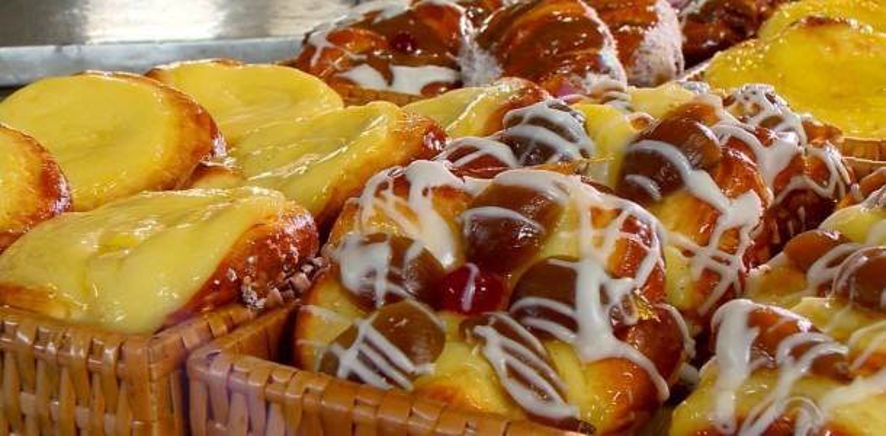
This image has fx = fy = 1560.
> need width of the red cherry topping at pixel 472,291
0.020 m
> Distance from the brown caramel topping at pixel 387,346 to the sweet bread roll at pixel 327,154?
0.151 m
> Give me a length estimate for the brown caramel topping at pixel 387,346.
0.039 m
